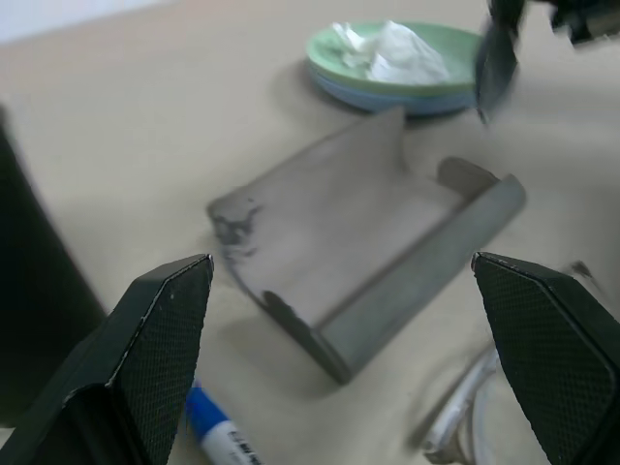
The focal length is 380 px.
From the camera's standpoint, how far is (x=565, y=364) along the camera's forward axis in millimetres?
64

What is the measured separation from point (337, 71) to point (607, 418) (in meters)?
0.315

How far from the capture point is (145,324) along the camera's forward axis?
0.212ft

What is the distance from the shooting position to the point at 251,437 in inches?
6.21

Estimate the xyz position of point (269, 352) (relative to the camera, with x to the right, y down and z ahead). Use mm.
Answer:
(-19, 58, 184)

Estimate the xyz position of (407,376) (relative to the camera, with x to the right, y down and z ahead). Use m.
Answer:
(0.045, 0.065, 0.173)

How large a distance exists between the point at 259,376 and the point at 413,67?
34.2cm

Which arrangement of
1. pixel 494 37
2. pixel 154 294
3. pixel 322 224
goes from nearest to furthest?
pixel 154 294 < pixel 494 37 < pixel 322 224

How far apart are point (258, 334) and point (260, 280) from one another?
34 mm

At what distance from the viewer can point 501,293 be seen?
0.285ft

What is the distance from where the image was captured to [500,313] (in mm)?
87

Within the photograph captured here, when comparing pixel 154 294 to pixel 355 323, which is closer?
pixel 154 294

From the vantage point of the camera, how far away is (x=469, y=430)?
15.5 cm

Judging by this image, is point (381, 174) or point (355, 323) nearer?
point (355, 323)

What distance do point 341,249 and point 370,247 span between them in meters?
0.017

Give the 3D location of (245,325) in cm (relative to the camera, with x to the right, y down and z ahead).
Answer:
(-3.2, 4.8, 19.5)

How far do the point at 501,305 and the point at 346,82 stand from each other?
0.887ft

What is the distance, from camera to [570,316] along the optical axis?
6.4cm

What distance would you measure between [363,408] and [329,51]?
370 mm

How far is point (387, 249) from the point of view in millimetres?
219

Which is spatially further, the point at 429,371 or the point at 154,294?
the point at 429,371

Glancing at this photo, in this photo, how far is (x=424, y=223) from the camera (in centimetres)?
23.2

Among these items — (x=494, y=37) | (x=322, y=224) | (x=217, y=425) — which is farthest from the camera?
(x=322, y=224)
